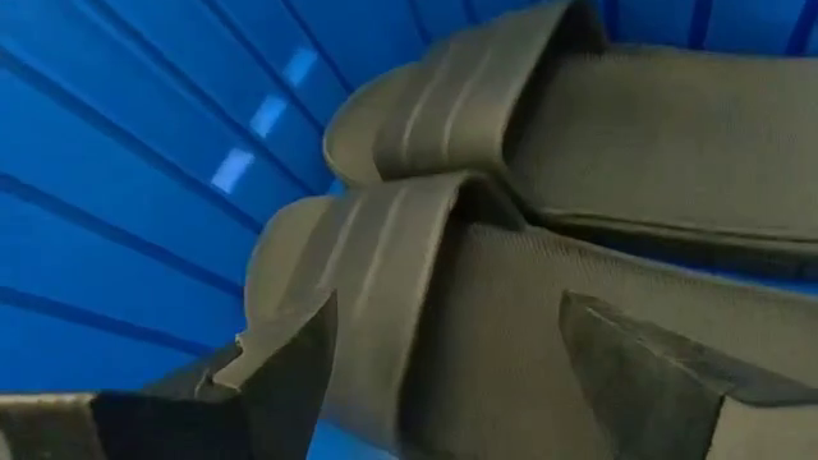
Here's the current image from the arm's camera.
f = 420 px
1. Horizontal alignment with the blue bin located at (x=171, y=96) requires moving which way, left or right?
Left
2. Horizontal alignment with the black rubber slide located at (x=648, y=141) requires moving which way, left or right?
Right
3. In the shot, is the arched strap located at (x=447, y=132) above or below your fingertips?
Above
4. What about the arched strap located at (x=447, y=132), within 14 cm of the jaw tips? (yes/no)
Yes
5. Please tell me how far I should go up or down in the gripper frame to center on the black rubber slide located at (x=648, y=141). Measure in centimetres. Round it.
4 cm up
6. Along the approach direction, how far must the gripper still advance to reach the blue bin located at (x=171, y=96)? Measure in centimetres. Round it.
8 cm
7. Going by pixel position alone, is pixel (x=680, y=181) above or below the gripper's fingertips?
Above
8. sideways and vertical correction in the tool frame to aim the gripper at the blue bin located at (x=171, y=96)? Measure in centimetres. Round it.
11 cm left; 5 cm up
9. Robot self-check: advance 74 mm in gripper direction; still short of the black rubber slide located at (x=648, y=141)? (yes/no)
No
